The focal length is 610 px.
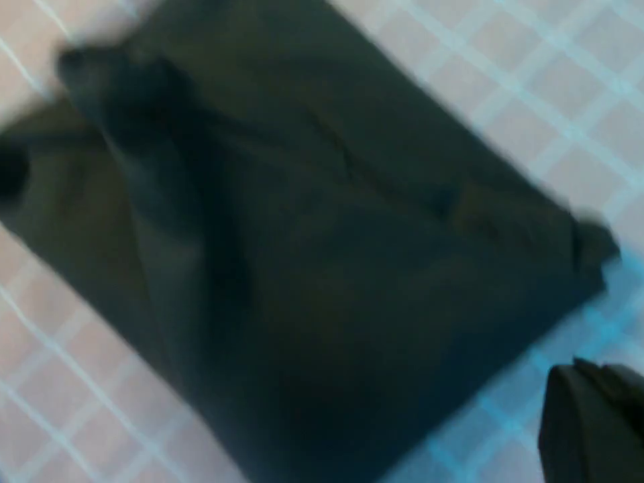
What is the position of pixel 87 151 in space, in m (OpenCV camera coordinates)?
(-0.145, -0.056, 0.387)

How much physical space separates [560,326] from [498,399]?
0.178ft

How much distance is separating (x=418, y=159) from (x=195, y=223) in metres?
0.136

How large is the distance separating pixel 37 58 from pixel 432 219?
0.275m

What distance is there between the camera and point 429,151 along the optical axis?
34.9cm

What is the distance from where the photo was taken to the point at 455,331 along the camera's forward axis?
327mm

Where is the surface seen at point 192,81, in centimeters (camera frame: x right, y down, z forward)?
(-7.8, -9.6, 37.3)

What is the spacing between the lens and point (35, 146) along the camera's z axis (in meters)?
0.391

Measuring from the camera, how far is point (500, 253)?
0.325m

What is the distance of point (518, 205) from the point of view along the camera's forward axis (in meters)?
0.329

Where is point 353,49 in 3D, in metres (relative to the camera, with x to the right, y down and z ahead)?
(0.019, -0.114, 0.364)

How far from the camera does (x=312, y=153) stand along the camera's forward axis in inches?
14.16

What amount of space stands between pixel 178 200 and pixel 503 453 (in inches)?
9.30

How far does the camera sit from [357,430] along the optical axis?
1.106ft

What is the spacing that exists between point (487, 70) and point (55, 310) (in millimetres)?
305

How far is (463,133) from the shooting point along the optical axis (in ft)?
1.139

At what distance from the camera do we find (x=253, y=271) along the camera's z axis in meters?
0.356

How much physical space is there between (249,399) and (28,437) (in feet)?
0.496
